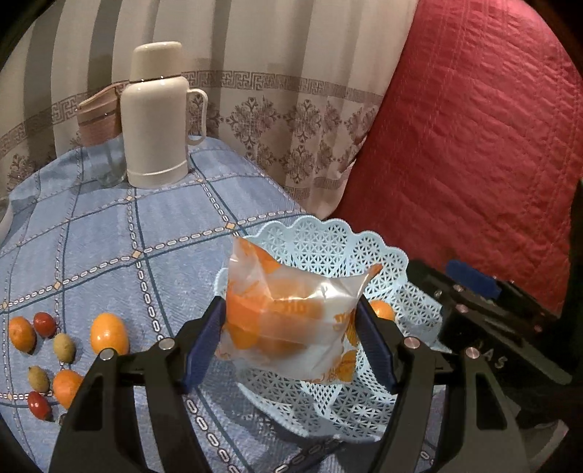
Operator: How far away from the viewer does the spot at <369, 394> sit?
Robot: 5.9in
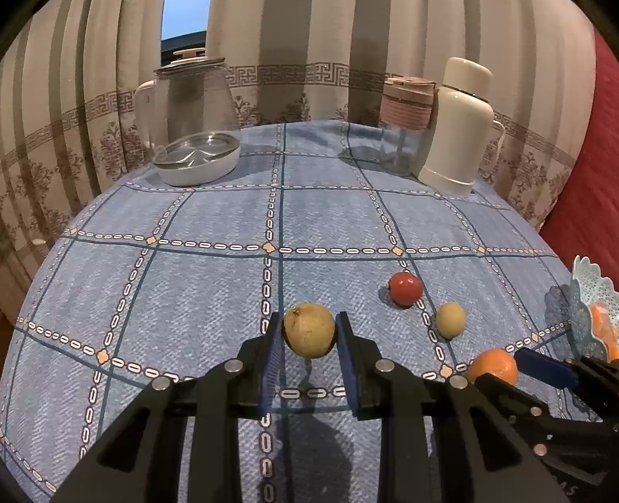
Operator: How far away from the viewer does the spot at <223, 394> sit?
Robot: 2.4in
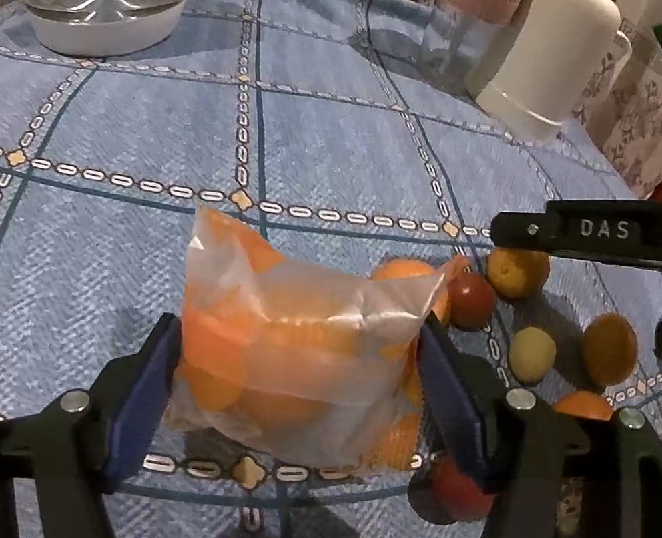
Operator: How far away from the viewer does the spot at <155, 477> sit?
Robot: 4.7in
